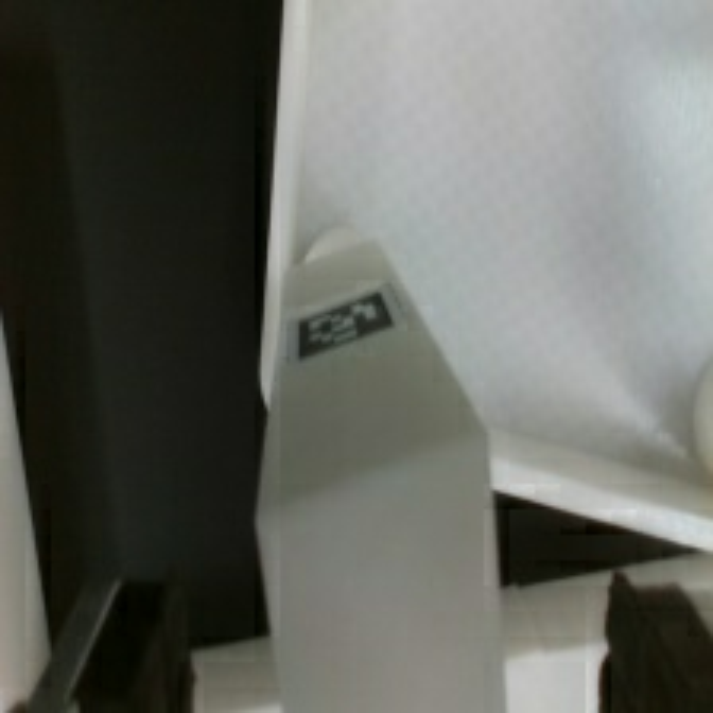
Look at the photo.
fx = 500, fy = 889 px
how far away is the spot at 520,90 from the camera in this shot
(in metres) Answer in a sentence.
Relative to the camera, the spot at 520,90 sits at a depth of 0.191 metres.

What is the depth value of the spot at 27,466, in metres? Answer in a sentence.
The z-distance from the camera to the spot at 27,466 is 0.205 metres.

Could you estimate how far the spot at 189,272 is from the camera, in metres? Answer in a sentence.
The distance from the camera to the spot at 189,272 is 0.197 metres.

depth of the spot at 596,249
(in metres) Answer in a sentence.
The spot at 596,249 appears at a camera distance of 0.199 metres.

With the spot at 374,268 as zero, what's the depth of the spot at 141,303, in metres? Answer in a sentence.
The spot at 141,303 sits deeper in the scene than the spot at 374,268, by 0.060 metres.

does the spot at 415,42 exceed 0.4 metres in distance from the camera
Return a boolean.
false

